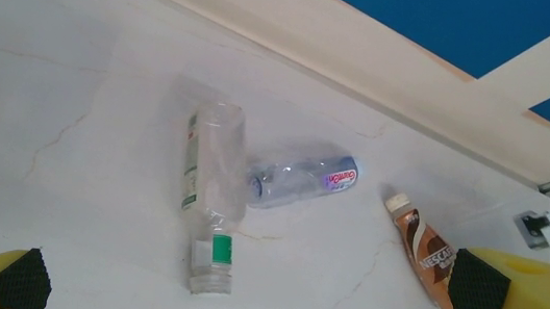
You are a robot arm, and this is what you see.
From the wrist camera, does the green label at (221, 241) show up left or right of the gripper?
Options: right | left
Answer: left
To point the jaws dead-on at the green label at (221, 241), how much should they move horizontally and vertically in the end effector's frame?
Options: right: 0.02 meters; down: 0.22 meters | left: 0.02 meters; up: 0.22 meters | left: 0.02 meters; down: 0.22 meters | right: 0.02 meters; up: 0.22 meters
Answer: left: 0.02 meters; down: 0.22 meters
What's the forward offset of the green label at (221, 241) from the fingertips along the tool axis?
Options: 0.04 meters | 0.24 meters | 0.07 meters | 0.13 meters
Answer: 0.24 meters
